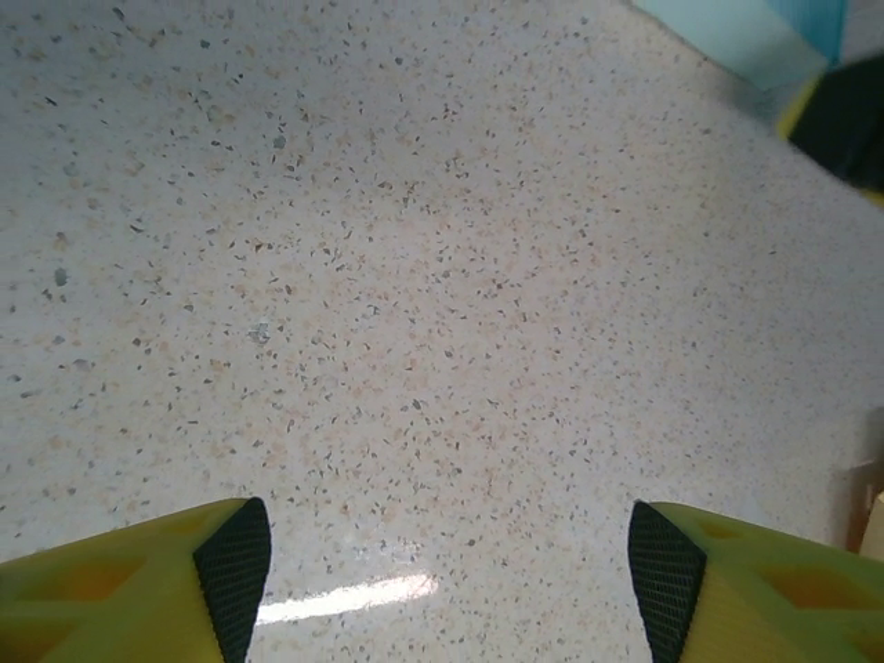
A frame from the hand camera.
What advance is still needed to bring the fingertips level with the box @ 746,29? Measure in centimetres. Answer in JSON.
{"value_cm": 26.8}
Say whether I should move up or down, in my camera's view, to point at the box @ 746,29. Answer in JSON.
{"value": "up"}
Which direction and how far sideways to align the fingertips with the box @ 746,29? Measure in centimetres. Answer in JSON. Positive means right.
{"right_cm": 16.0}
